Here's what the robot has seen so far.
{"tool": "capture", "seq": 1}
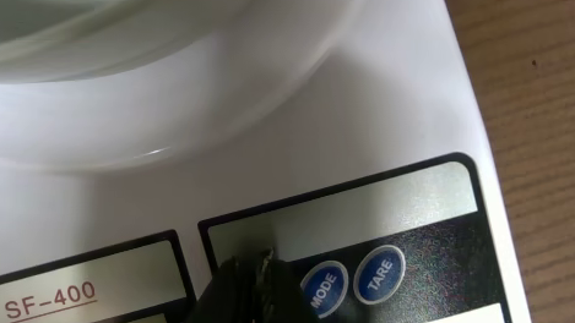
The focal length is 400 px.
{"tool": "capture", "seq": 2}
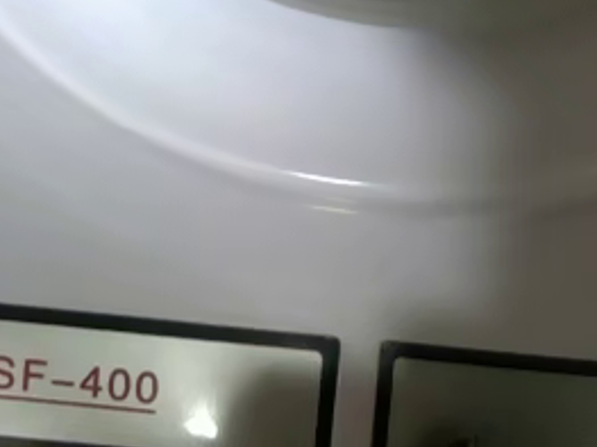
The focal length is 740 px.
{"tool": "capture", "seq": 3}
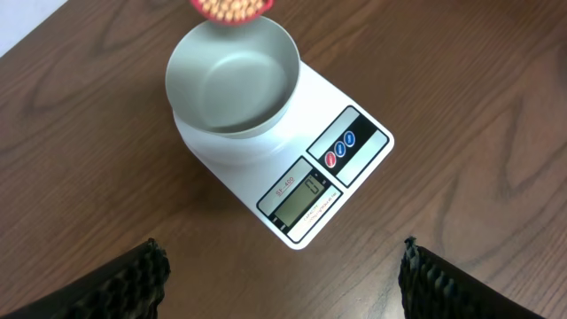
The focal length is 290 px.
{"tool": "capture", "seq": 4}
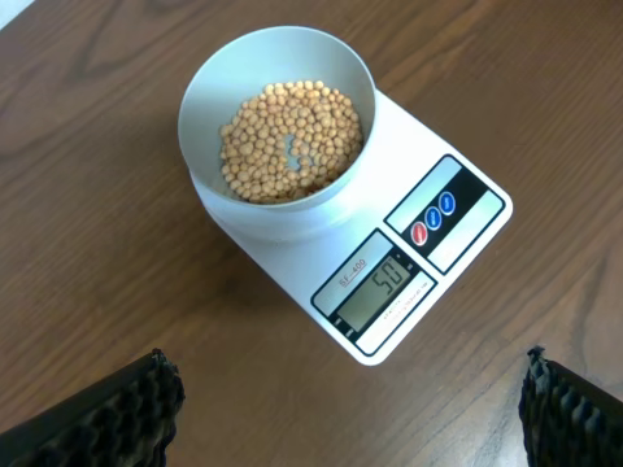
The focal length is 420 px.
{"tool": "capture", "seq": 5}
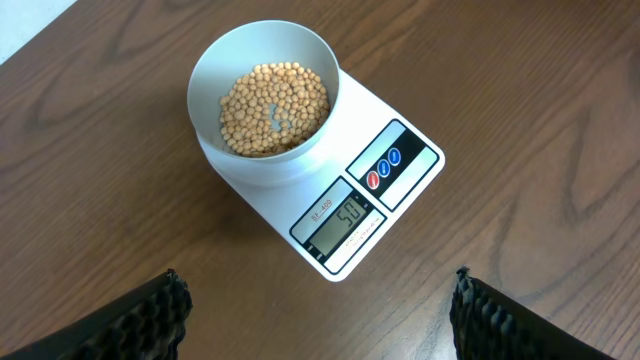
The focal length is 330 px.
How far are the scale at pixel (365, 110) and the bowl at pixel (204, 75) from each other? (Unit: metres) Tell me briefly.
I'd say 0.143 metres.

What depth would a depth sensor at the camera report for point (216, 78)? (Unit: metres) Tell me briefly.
I'd say 0.281 metres.

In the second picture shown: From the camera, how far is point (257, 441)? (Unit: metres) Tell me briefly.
Maybe 0.098 metres.

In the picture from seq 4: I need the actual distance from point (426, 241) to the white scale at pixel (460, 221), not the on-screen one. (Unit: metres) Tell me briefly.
roughly 0.028 metres

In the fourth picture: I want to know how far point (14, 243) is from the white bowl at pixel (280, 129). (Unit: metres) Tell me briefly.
It's about 0.242 metres.

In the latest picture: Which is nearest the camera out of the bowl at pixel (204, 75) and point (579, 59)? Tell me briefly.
Closer: the bowl at pixel (204, 75)

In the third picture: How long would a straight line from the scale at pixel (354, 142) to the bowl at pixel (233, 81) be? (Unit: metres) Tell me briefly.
Best guess: 0.137 metres.

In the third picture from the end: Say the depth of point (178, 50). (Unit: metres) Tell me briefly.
The camera is 0.260 metres from point (178, 50).

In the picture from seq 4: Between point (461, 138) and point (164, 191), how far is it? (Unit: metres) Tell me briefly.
My estimate is 0.237 metres.

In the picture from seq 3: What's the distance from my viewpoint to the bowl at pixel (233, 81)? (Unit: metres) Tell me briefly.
Roughly 0.293 metres from the viewpoint.

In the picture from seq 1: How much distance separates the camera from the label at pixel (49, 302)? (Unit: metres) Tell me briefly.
Roughly 0.093 metres.

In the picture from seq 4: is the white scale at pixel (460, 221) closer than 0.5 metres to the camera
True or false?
True.

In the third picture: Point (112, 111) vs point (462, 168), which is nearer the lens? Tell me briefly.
Should be point (462, 168).

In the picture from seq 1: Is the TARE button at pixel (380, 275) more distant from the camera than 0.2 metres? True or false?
False.

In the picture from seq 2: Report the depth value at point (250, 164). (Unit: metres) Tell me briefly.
Close to 0.098 metres.

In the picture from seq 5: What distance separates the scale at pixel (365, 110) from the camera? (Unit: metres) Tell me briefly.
It's 0.301 metres away.

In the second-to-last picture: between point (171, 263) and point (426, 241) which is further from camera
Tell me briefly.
Point (171, 263) is the more distant one.

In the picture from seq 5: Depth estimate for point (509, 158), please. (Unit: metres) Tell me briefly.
Looks like 0.299 metres.

